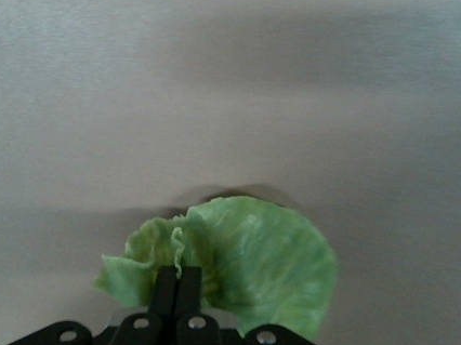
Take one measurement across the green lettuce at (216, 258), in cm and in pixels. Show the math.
Physical size ~ 9.1 cm
Edge pixels: (128, 237), (332, 286)
Apparent size = sqrt((332 - 128)**2 + (286 - 237)**2) = 210 px
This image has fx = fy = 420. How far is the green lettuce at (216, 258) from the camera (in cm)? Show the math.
Distance = focal length * physical size / apparent size = 420 * 9.1 / 210 = 18.2 cm
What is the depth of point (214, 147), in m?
0.187
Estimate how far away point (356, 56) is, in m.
0.177
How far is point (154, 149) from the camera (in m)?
0.187
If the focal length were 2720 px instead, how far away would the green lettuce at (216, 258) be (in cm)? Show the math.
Distance = focal length * physical size / apparent size = 2720 * 9.1 / 210 = 117.9 cm
